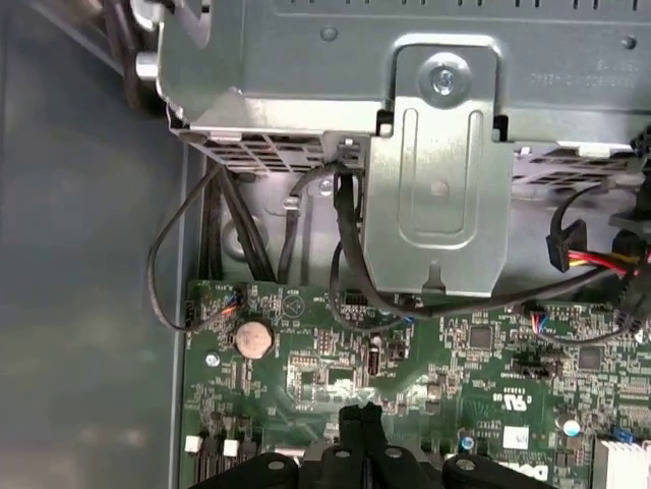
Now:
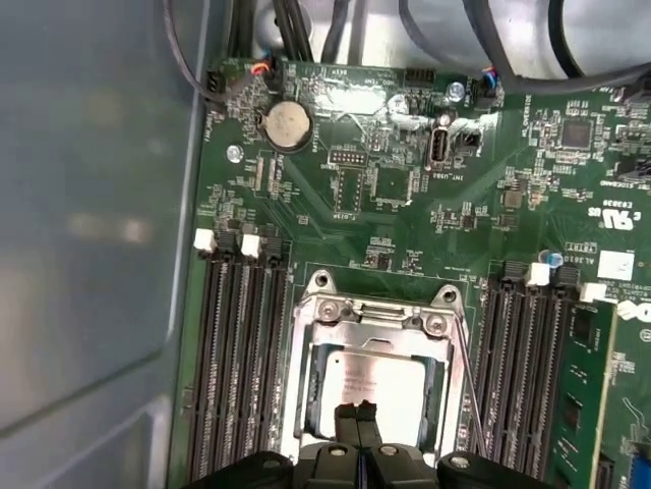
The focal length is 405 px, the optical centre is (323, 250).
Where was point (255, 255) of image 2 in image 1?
[234, 455]
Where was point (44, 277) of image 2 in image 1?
out of view
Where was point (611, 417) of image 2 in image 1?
out of view
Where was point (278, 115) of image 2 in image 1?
[245, 333]
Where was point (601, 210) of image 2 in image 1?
[502, 395]
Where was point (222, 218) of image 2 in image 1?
[205, 411]
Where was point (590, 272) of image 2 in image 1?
[497, 444]
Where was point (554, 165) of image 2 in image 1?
[465, 362]
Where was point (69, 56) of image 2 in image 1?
[88, 396]
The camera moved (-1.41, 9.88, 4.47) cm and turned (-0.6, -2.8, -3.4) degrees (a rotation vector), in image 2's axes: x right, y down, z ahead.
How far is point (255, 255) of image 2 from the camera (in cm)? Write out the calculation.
Same point in image 1: (234, 455)
Lens distortion: small
Without the rotation = (234, 455) rotated by (0.6, 2.8, 3.4) degrees = (243, 443)
Shift in y = 443 - 255 = 188 px
Pixels from centre = 443 - 250 = 193 px
Depth = (focal length × move down - pixels from centre × move ahead) / shift = (405 × 9.88 - 193 × 4.47) / 188 = (4001.4 - 862.71) / 188 = 3138.69 / 188 = 16.7 cm
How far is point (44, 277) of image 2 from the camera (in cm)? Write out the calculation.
Same point in image 1: out of view, so can't triangulate
Depth by eye ≈ 10.7 cm
